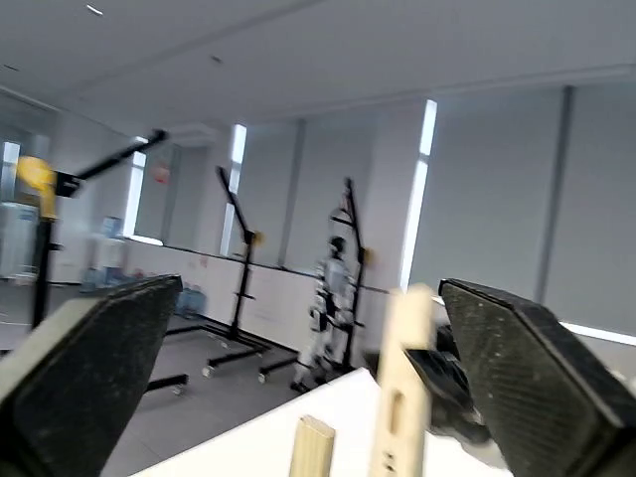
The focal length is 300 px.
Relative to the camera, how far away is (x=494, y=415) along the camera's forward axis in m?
0.069

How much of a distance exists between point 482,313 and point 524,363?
0.62 inches

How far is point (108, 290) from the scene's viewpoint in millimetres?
70

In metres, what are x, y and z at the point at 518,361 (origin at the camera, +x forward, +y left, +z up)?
(0.062, -0.041, -0.021)

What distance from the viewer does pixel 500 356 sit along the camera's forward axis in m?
0.067

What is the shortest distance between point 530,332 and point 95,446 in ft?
0.298

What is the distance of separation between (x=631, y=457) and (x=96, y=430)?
0.093 m

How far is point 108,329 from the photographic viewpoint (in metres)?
0.063

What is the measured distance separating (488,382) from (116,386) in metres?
0.085

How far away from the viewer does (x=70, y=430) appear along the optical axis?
0.053 metres

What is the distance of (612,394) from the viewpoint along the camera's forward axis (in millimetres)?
47

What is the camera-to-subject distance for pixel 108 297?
6.7cm

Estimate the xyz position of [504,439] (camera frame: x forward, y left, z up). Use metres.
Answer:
(0.066, -0.041, -0.039)

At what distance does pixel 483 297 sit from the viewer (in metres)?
0.075

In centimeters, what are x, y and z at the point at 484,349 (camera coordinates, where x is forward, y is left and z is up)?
(7.3, -4.0, -2.2)

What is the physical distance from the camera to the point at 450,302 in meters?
0.089
